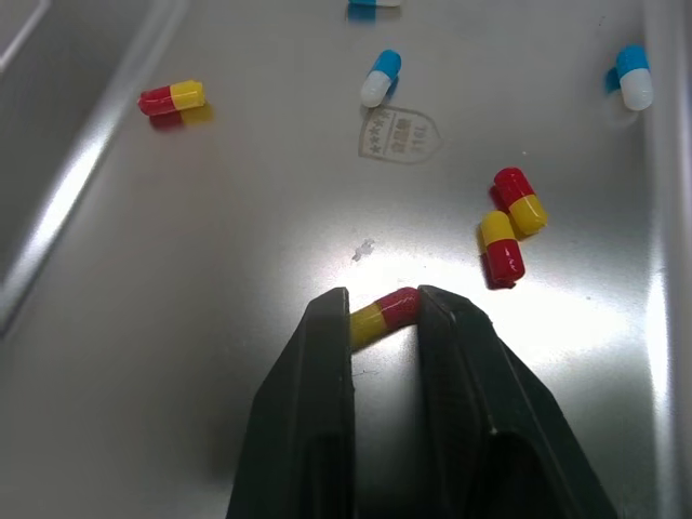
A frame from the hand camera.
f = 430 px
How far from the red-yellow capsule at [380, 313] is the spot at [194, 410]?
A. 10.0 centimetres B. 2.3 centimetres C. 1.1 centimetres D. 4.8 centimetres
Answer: D
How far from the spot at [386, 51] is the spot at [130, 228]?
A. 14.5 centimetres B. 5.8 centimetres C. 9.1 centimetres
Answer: C
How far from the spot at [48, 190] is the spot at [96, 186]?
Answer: 1.2 centimetres
